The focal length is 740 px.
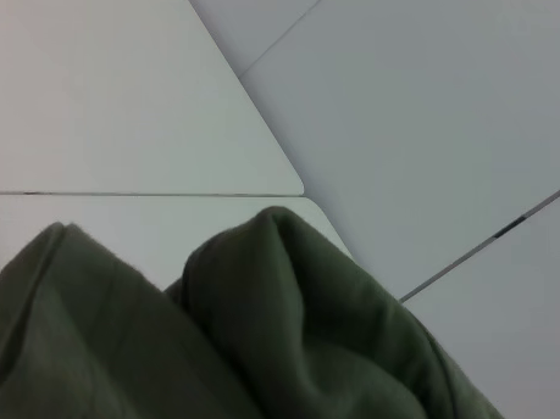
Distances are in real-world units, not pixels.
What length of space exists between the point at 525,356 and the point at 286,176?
0.359 m

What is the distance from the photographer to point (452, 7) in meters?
0.879

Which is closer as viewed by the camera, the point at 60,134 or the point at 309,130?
the point at 60,134

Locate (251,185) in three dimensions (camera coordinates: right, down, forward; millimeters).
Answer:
(-32, -28, 858)

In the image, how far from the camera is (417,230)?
0.909 meters

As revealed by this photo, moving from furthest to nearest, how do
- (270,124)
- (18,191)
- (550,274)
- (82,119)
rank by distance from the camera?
1. (270,124)
2. (550,274)
3. (82,119)
4. (18,191)

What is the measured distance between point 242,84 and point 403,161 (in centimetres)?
26.2

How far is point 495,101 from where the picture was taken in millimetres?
857

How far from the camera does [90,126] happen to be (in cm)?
68.5

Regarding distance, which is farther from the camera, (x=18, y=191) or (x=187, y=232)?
(x=187, y=232)

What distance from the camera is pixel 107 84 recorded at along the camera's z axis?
75.7 cm

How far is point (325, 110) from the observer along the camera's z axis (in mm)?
967

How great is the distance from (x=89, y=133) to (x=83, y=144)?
2.2 cm

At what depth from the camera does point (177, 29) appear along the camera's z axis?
97.4cm

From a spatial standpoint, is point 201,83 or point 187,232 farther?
point 201,83

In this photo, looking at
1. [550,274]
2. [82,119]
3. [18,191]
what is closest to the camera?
[18,191]

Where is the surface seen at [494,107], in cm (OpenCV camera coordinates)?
(24.7, -11.8, 85.7)

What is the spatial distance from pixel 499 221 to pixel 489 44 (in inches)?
8.05

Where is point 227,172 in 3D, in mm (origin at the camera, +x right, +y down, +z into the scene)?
(-59, -42, 835)

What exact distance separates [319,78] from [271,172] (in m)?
0.147

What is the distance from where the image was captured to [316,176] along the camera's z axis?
977 mm

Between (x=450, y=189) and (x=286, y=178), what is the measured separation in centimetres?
20.6

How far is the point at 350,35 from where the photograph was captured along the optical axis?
37.18 inches
